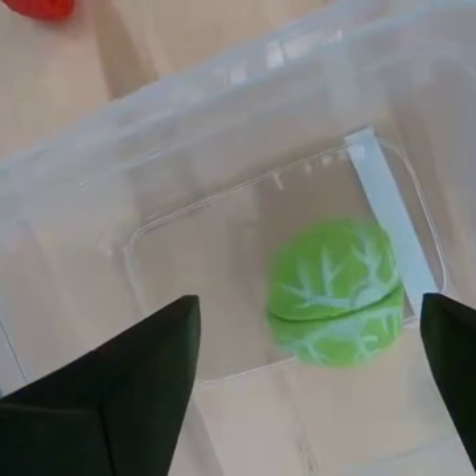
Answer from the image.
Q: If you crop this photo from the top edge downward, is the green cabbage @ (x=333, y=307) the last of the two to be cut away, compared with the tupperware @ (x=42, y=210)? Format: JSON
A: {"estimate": "yes"}
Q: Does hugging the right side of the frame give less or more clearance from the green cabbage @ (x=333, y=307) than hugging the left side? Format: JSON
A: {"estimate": "less"}
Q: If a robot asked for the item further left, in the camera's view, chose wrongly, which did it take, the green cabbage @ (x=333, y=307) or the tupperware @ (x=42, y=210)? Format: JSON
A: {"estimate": "the green cabbage"}
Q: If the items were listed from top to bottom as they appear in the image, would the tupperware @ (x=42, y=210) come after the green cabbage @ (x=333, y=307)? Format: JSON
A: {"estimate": "no"}
